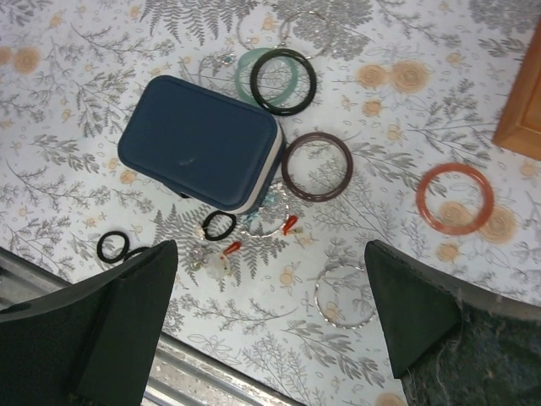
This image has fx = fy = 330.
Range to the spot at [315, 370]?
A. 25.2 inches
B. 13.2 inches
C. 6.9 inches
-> B.
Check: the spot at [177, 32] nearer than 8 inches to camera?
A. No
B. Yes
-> A.
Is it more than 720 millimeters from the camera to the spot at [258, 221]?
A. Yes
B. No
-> B.
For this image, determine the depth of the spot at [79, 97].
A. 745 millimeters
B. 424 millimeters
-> B.
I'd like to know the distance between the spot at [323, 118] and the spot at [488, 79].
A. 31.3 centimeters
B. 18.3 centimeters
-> B.
